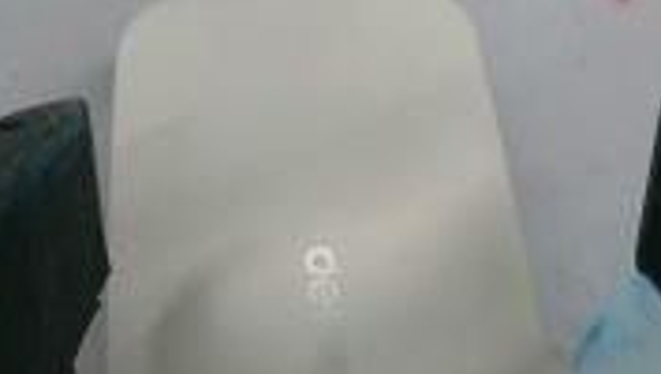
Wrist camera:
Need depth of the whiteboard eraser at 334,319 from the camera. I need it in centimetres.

about 12.0 centimetres

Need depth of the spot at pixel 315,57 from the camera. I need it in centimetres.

about 14.0 centimetres

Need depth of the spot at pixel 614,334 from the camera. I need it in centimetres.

about 14.3 centimetres

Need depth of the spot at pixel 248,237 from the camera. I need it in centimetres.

about 12.5 centimetres

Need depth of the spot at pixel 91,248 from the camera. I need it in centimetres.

about 10.0 centimetres

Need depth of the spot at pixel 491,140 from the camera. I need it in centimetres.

about 13.1 centimetres

